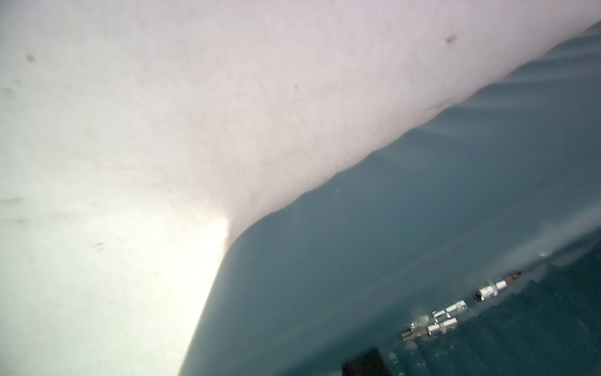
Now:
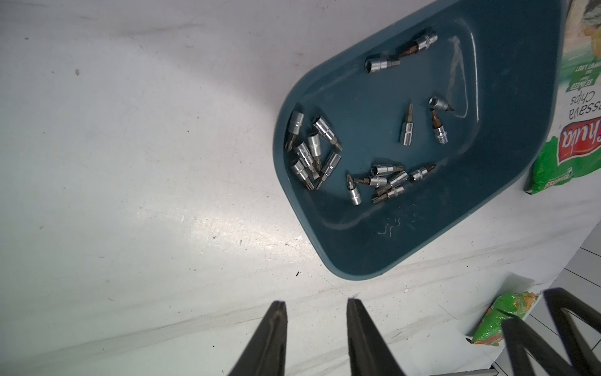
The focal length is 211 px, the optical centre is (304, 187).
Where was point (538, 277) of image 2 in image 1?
out of view
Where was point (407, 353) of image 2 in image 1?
out of view
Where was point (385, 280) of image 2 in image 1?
out of view
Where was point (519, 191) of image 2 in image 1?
out of view
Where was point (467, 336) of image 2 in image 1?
out of view
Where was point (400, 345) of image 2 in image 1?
out of view
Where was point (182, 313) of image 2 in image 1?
out of view
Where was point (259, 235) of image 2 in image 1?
out of view
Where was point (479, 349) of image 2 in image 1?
out of view
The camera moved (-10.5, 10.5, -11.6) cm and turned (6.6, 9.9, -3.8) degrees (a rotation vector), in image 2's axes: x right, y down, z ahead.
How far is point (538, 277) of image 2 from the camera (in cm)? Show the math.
Match in image 1: out of view, so can't triangulate
Depth: about 48.4 cm
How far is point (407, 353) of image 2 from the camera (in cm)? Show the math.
Match in image 1: out of view, so can't triangulate
Depth: about 40.8 cm
